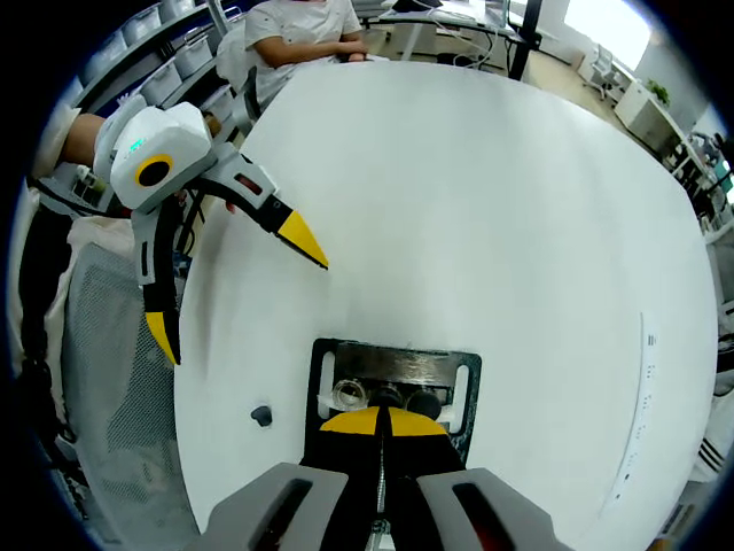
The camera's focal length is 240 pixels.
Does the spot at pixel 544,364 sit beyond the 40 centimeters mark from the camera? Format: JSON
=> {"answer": false}
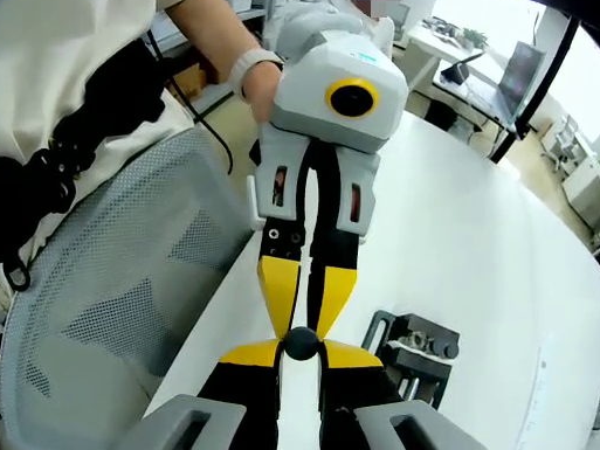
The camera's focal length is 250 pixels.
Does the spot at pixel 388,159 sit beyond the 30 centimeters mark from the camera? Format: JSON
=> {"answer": true}
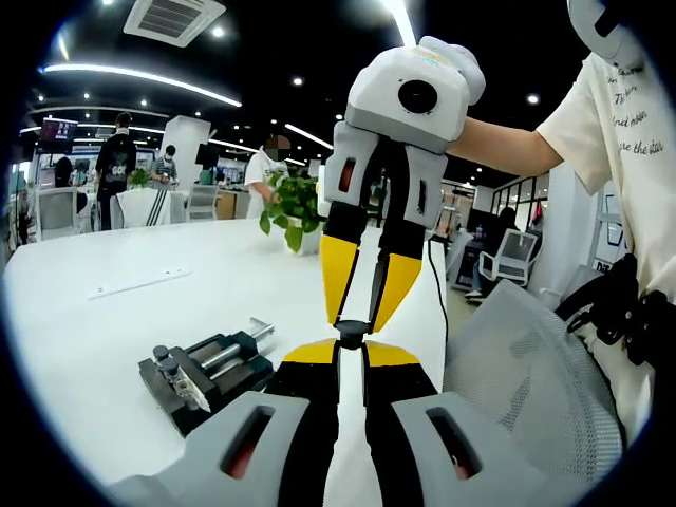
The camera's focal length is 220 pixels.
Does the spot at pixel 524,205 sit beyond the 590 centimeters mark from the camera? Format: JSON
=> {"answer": false}
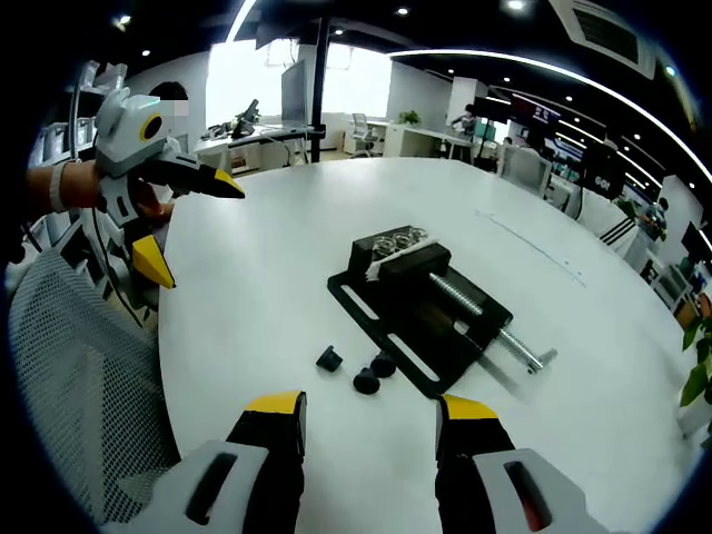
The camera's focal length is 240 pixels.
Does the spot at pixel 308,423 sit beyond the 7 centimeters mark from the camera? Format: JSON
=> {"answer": true}
